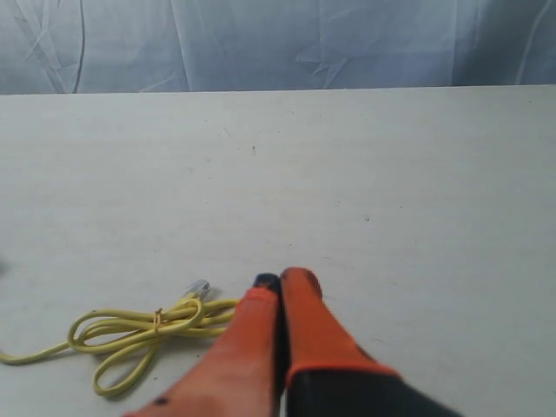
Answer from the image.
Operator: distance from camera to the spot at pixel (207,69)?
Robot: That's 823 mm.
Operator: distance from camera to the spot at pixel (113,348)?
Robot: That's 297 mm.
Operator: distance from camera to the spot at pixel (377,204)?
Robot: That's 430 mm.
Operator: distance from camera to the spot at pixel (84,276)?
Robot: That's 368 mm.
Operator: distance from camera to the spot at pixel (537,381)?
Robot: That's 274 mm.
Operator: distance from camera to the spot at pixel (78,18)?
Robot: That's 805 mm.
